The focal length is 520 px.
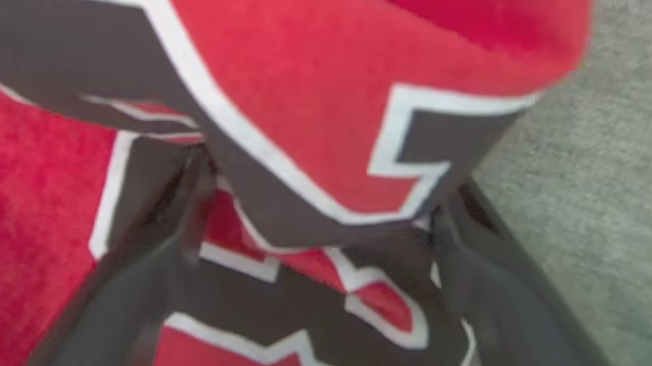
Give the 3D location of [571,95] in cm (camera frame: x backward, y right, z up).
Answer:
(-9.1, 4.3, 1.5)

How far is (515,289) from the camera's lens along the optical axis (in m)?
0.076

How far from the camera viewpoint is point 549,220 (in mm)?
98

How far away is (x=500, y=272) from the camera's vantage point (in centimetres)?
7.9

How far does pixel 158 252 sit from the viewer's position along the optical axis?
0.079 metres

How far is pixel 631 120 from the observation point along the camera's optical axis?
90 millimetres

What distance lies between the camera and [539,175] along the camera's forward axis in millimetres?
96

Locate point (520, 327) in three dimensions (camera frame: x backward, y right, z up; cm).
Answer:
(-7.3, 2.5, -1.9)

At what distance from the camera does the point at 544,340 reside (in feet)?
0.230

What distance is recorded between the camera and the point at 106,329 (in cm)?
6.9

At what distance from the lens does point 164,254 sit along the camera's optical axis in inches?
3.12

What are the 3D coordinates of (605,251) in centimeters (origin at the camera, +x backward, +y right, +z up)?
(-9.7, 4.9, -1.2)
